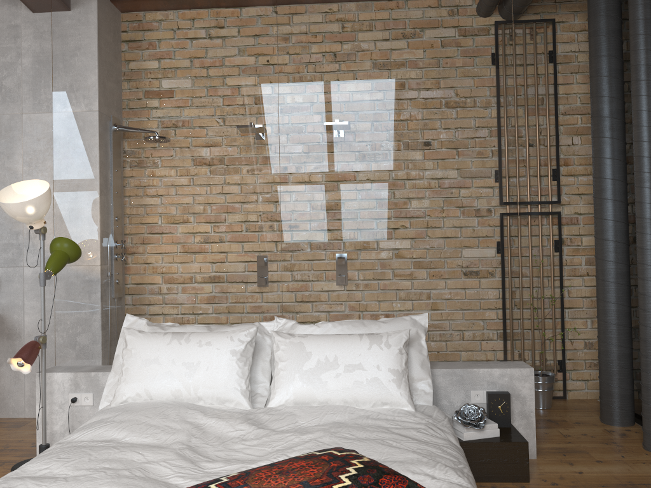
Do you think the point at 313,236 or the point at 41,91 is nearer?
the point at 313,236

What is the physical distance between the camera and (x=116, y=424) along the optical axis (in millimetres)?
2476

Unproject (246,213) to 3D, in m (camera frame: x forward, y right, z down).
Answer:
(3.41, -0.48, -0.19)

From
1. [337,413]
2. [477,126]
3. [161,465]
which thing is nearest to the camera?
[161,465]

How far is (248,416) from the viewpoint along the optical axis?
2578 mm

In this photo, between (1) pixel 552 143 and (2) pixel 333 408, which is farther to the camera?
(1) pixel 552 143

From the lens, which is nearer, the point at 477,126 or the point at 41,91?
the point at 477,126

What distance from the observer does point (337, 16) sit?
11.2 feet

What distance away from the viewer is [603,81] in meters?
3.68

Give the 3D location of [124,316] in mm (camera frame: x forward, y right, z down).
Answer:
(3441, -1228, 444)

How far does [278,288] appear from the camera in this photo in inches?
133

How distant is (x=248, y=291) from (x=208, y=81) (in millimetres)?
1301

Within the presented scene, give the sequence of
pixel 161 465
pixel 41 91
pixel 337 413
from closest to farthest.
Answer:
pixel 161 465 → pixel 337 413 → pixel 41 91

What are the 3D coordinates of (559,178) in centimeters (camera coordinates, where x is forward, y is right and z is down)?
(426, 177, -49)

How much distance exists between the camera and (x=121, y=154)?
346cm

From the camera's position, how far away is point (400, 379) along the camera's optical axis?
8.99ft

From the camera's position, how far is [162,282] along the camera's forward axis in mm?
3432

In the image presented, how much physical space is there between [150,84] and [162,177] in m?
0.58

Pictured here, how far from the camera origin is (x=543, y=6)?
4375 mm

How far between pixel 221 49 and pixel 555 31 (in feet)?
8.40

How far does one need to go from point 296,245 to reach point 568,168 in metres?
2.33

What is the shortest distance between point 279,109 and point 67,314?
1809mm

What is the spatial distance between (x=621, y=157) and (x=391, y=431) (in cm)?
248
